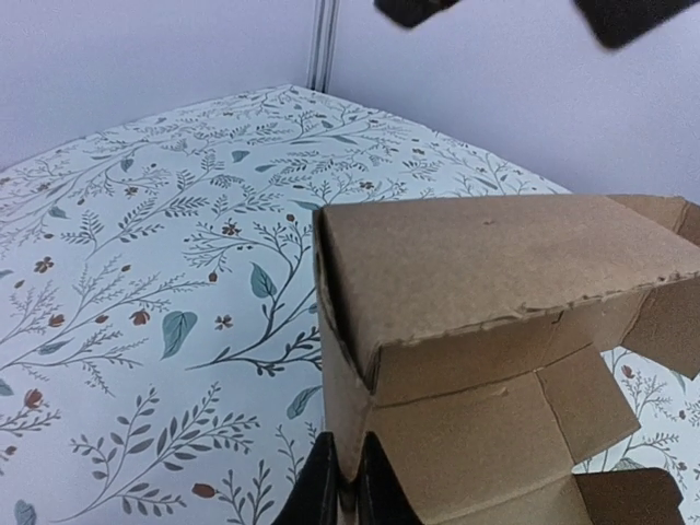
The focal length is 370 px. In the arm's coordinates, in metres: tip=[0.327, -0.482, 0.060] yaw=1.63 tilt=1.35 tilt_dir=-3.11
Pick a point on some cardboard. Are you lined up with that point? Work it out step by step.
Cardboard: pixel (470, 312)
Going straight down, the gripper lands at: (348, 450)
Error right in the image ≈ 0.011 m
Error up in the image ≈ -0.002 m
Image right, in the arm's axes = (cos(yaw), sin(yaw)) = (cos(1.63), sin(1.63)) = (-0.059, 0.998)
Image up, in the arm's axes = (-sin(yaw), cos(yaw)) = (-0.998, -0.059)
Move = error right · image right + error up · image up = 0.011 · (-0.059, 0.998) + (-0.002) · (-0.998, -0.059) = (0.001, 0.011) m
Goal = tip + move = (0.327, -0.482) + (0.001, 0.011) = (0.328, -0.471) m
Length of the move = √(0.001² + 0.011²) = 0.011 m
Lined up (within 0.02 m)? 0.011 < 0.02, so yes
